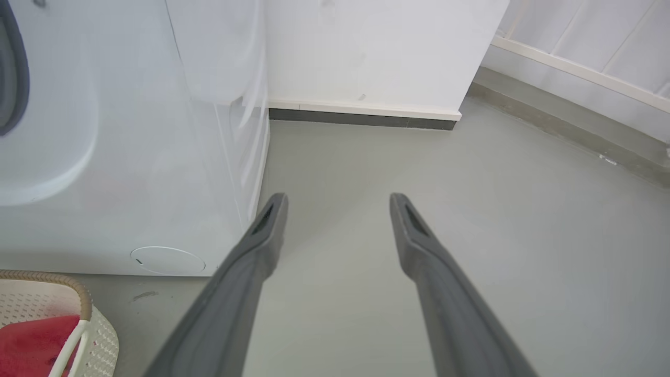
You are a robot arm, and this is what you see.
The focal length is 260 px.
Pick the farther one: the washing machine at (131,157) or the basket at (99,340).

The basket.

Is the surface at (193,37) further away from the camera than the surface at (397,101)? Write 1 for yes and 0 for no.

0

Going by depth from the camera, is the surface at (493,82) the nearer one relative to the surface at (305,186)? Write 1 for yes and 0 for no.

0

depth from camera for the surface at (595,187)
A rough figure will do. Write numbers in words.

Eighty-three centimetres.

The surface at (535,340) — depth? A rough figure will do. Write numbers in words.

Forty-eight centimetres.

